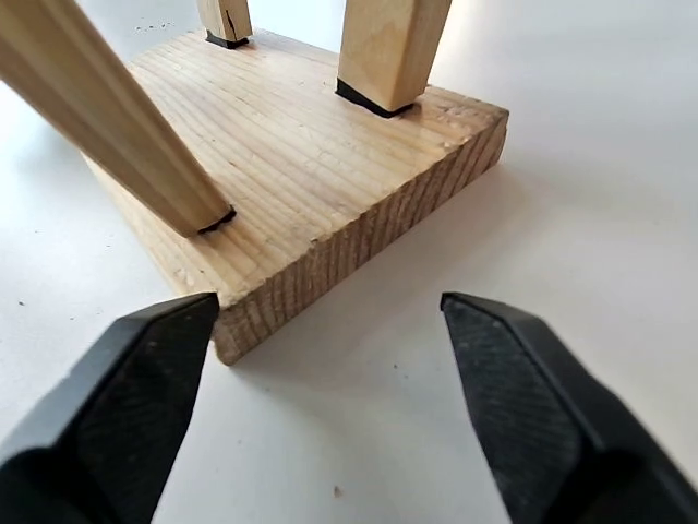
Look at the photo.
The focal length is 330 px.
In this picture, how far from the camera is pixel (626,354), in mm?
around 95 mm
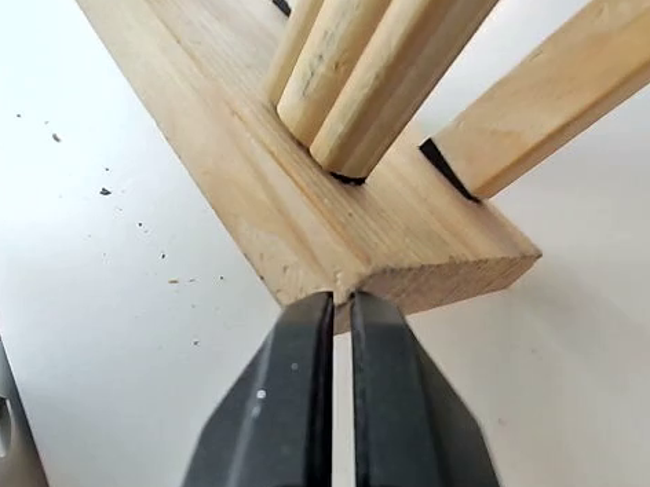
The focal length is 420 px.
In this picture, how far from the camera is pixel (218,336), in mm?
around 194 mm
